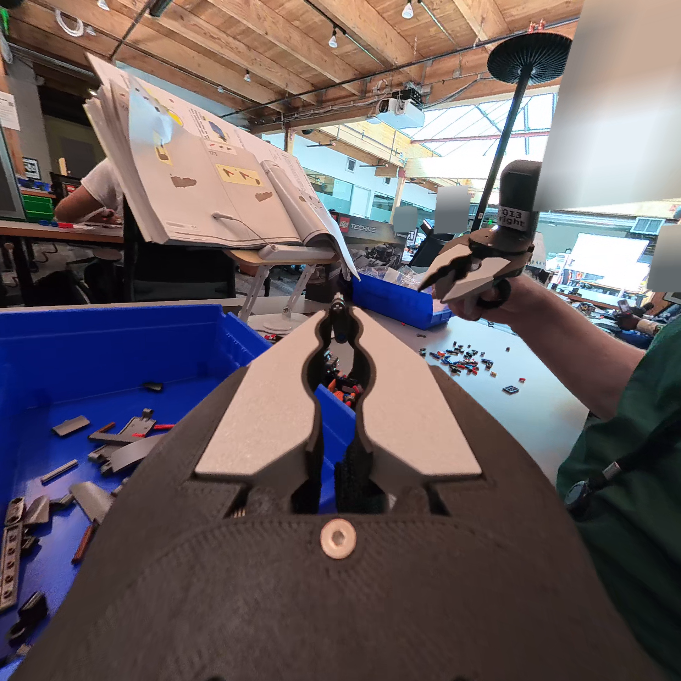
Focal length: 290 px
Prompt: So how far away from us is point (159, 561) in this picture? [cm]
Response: 4.7 centimeters from the camera.

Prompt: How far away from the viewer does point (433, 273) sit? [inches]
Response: Estimated at 13.1 inches.

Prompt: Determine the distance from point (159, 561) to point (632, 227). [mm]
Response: Somewhere around 7352 millimeters.

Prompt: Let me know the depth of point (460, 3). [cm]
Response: Maybe 283.0 centimeters.

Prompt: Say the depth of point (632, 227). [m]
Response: About 4.959 meters.

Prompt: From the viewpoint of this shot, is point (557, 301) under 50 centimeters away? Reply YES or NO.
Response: YES

